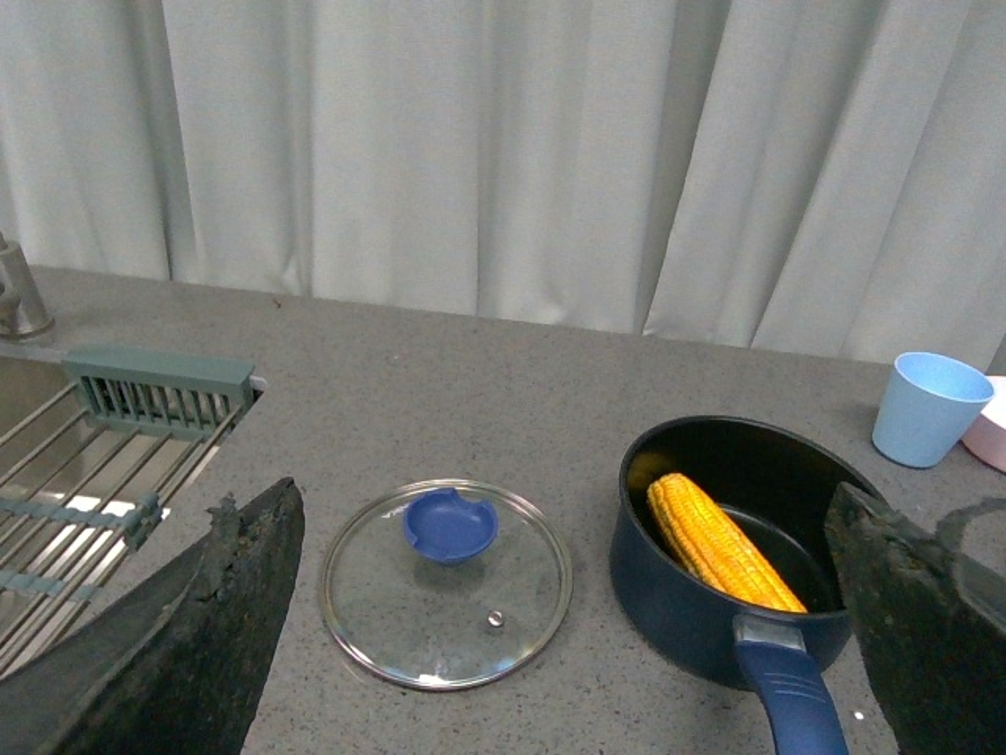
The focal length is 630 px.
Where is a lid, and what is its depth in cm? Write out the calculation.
Pixel: (431, 617)
Edge pixels: (321, 585), (571, 585)
Size in pixels = 571 − 321 = 250 px
Actual size ≈ 16.4 cm
Distance from the camera = focal length × actual size ÷ size in pixels = 630 × 16.4 ÷ 250 = 41.3 cm
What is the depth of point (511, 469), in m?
0.521
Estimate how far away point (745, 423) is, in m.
0.445
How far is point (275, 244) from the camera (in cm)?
73.6
